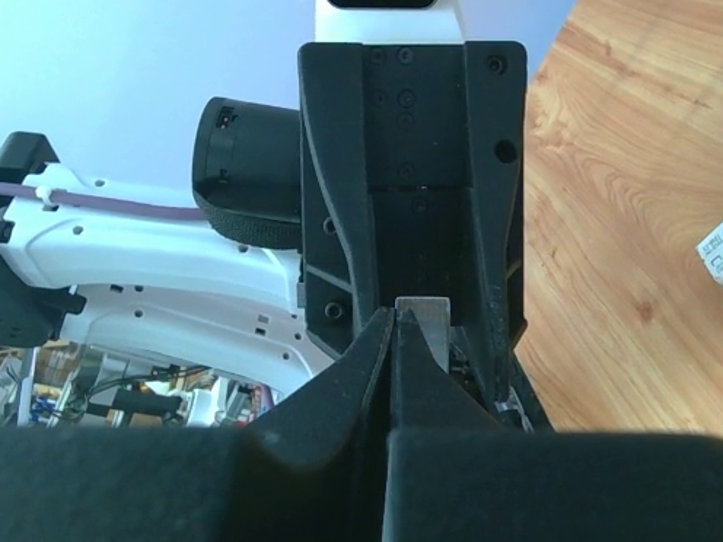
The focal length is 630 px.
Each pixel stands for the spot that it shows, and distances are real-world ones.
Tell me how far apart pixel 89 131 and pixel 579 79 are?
0.538 meters

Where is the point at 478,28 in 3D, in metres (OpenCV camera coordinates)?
(0.135, -0.279, 0.697)

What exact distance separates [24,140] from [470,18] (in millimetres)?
490

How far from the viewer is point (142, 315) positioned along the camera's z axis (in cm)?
44.5

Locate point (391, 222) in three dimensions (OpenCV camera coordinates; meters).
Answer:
(0.010, -0.016, 0.197)

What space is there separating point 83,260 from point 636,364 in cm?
35.0

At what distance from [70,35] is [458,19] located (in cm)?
58.4

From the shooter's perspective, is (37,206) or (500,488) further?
(37,206)

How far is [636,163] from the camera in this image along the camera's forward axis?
470 millimetres

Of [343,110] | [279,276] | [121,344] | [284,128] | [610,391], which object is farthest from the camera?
[121,344]

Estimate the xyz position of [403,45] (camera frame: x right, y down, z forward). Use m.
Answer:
(0.014, -0.076, 0.207)

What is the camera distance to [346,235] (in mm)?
182

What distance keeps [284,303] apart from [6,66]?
51.1 cm

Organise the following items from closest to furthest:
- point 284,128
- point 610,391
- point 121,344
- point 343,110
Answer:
1. point 343,110
2. point 284,128
3. point 610,391
4. point 121,344

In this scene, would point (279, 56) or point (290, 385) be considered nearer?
point (290, 385)

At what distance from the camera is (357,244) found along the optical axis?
0.179 metres

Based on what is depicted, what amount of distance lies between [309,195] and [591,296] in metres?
0.325

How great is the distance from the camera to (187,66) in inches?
27.62

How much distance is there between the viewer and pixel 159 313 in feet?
1.469

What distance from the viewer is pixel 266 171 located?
0.956 ft

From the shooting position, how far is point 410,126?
0.665 feet

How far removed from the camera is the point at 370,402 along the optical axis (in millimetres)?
91

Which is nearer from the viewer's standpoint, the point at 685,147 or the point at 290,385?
the point at 685,147
